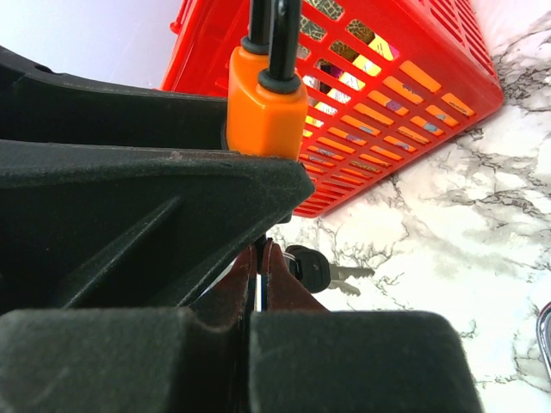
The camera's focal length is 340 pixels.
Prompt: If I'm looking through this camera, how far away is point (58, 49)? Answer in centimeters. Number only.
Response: 52.4

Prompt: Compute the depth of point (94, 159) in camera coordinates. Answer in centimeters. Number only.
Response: 7.3

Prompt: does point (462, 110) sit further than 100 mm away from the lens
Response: Yes.

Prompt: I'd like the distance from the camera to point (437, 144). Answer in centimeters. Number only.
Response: 30.2

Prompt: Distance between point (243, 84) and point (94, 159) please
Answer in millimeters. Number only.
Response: 41

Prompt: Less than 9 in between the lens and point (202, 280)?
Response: Yes.

